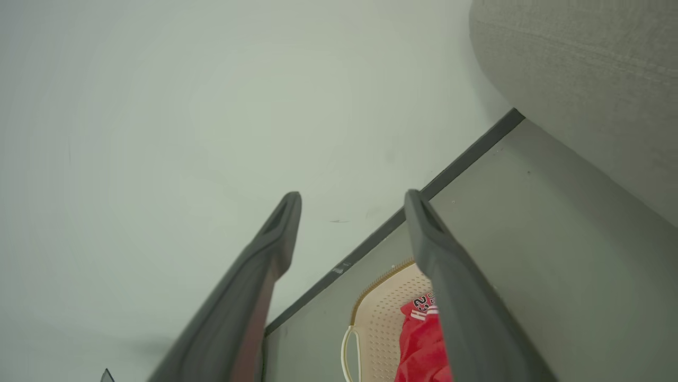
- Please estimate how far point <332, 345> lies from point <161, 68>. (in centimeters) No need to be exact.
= 83
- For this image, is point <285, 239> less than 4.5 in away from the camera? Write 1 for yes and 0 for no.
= 1
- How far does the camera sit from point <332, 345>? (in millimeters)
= 807
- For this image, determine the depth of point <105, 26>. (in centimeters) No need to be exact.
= 41
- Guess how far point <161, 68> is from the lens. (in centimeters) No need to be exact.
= 47
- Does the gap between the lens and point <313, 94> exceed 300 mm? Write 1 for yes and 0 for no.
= 1
